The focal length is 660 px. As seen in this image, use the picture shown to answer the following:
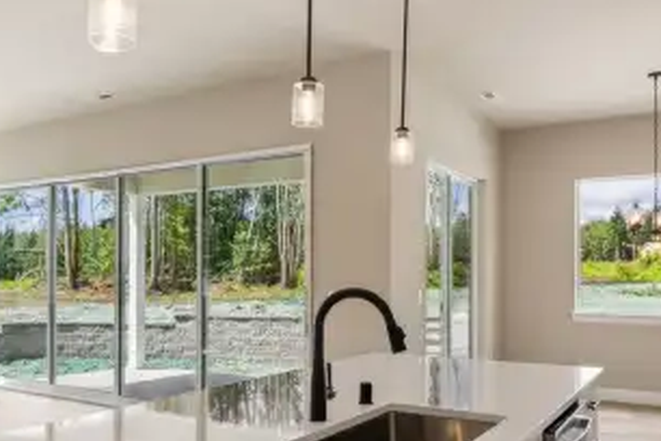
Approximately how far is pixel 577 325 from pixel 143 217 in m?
4.51

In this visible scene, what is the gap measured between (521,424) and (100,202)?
5721 millimetres

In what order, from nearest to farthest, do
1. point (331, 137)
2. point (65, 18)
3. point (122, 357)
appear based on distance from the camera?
1. point (65, 18)
2. point (331, 137)
3. point (122, 357)

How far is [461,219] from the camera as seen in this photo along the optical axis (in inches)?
261

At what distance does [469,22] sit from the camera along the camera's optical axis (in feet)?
14.3

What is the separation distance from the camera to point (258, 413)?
180 cm

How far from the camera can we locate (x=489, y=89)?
229 inches

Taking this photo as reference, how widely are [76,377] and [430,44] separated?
15.9ft

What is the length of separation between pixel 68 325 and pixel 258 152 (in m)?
3.09

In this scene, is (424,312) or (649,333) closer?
(424,312)

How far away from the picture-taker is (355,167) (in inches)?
194

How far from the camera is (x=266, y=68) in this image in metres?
5.24

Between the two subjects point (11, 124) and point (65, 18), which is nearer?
point (65, 18)

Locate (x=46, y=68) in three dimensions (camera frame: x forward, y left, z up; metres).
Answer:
(5.19, 2.22, 1.17)

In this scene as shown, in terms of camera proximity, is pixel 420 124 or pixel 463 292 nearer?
pixel 420 124

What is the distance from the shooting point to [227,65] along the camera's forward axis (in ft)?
17.0

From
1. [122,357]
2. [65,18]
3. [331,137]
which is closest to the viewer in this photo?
[65,18]

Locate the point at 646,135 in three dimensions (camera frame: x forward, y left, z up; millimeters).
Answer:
(6739, -3067, 803)

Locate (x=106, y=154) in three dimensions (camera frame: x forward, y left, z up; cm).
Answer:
(645, 219, 63)

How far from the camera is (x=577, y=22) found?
14.4 feet

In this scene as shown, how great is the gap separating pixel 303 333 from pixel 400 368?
8.67ft

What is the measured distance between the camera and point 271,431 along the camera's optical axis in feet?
5.26

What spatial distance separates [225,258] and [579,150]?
383cm
